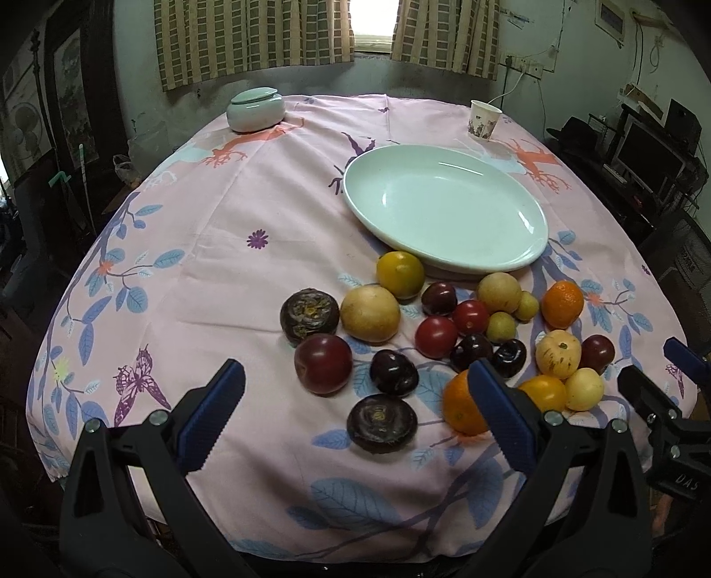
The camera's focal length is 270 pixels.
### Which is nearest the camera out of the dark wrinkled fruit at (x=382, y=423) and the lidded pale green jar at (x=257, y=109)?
The dark wrinkled fruit is closer to the camera.

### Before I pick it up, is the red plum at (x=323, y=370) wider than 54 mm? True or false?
false

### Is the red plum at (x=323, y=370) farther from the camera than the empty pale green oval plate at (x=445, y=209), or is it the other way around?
That would be the empty pale green oval plate.

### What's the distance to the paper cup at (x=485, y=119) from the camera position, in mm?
Roughly 454 mm from the viewpoint.

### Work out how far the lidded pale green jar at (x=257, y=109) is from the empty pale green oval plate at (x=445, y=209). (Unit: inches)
The distance is about 17.7 in.

